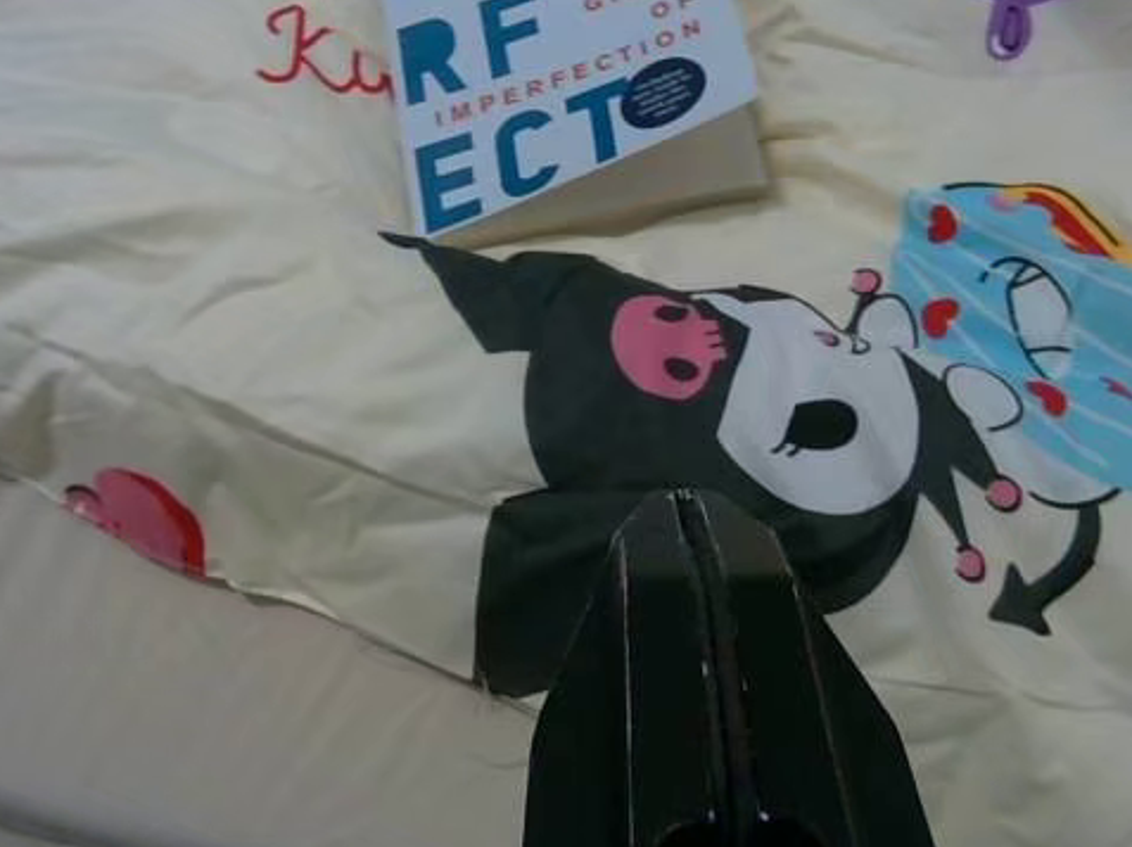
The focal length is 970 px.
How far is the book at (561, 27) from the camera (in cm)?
39.4
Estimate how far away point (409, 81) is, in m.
0.390
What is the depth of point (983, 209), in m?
0.354
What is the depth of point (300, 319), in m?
0.317
